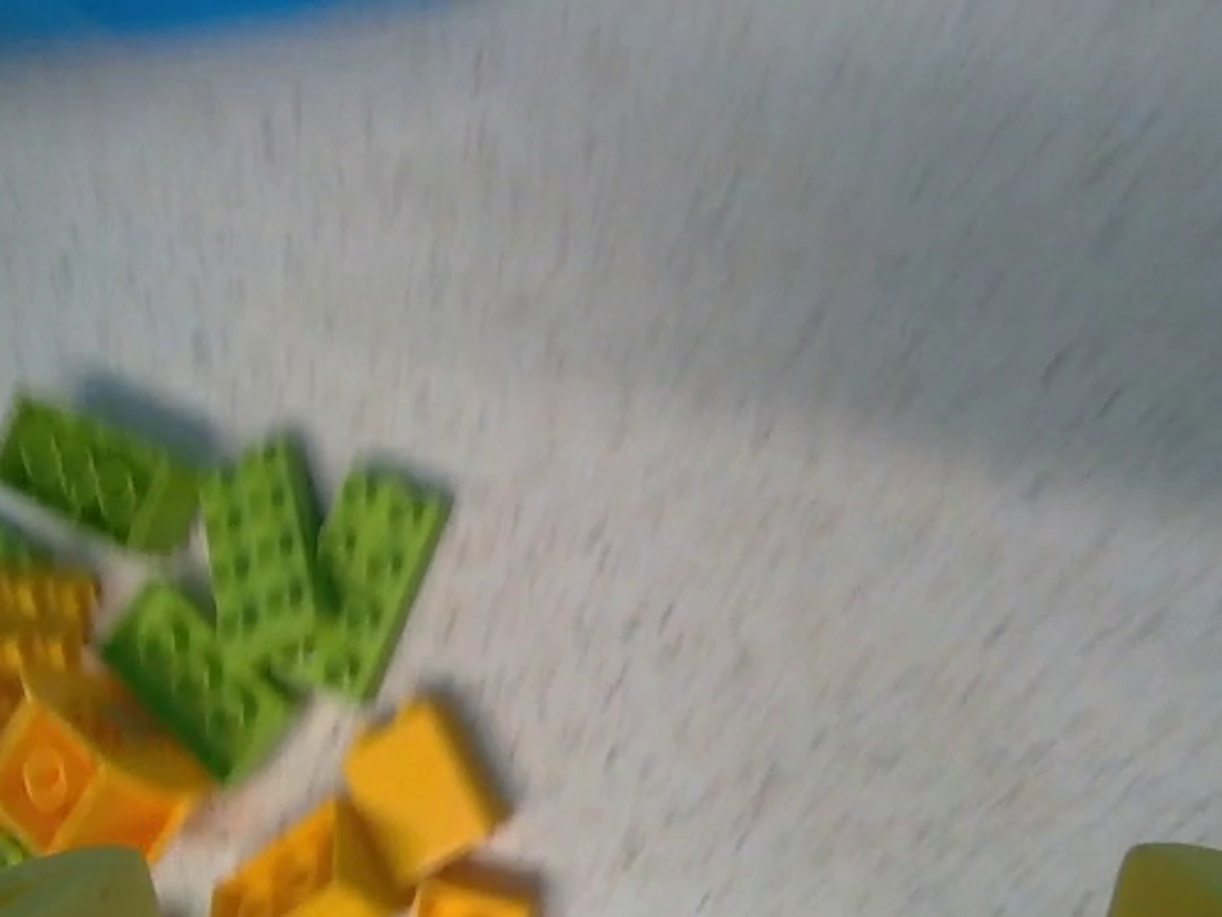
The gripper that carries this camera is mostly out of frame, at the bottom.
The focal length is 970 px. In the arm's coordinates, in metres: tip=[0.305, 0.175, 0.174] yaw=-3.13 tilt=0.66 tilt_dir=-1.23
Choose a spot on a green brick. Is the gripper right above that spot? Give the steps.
Green brick: at (97, 475)
Spot straight below the gripper: (781, 766)
Gap right in the picture ≈ -0.200 m
Gap up in the picture ≈ 0.085 m
Picture right, in the arm's axes = (cos(yaw), sin(yaw)) = (cos(-3.13), sin(-3.13)) = (-1.000, -0.012)
Picture up, in the arm's axes = (-sin(yaw), cos(yaw)) = (0.012, -1.000)
Move = gap right × picture right + gap up × picture up = -0.200 × (-1.000, -0.012) + 0.085 × (0.012, -1.000) = (0.201, -0.083) m
Goal = tip + move = (0.305, 0.175) + (0.201, -0.083) = (0.506, 0.092) m
Distance to move = √(0.201² + (-0.083)²) = 0.217 m
Lined up (within 0.02 m)? 0.217 ≥ 0.02, so no
